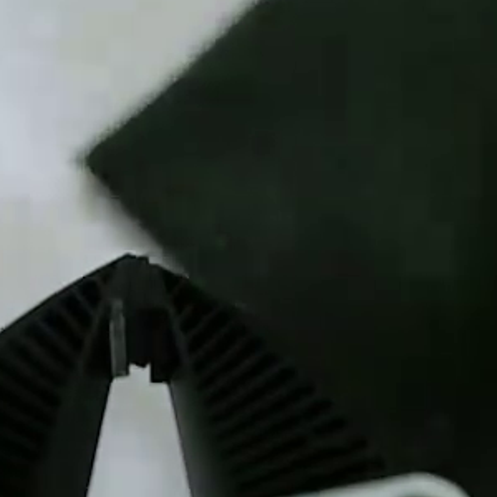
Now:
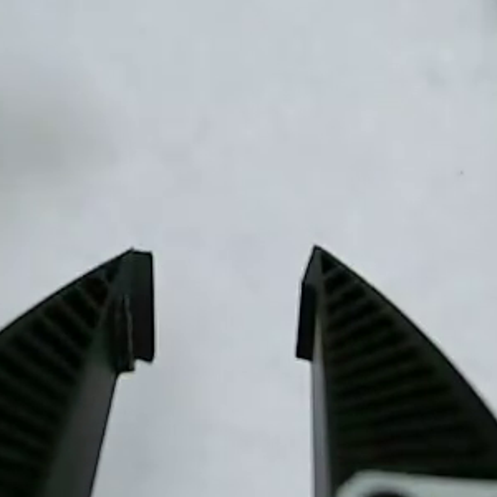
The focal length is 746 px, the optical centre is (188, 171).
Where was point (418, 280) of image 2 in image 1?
out of view
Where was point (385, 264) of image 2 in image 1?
out of view
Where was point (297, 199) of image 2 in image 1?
out of view
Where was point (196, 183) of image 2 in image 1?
out of view
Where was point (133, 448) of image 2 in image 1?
out of view
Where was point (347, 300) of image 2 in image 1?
on the gripper
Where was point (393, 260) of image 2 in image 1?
out of view
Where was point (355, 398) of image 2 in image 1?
on the gripper
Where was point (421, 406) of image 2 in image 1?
on the gripper
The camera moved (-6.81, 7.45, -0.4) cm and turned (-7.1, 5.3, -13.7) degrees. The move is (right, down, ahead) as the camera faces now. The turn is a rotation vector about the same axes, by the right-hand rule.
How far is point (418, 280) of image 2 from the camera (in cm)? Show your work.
In image 1: out of view, so can't triangulate
Depth by eye ≈ 19.6 cm
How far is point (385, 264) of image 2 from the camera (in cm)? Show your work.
In image 1: out of view, so can't triangulate
Depth by eye ≈ 19.5 cm
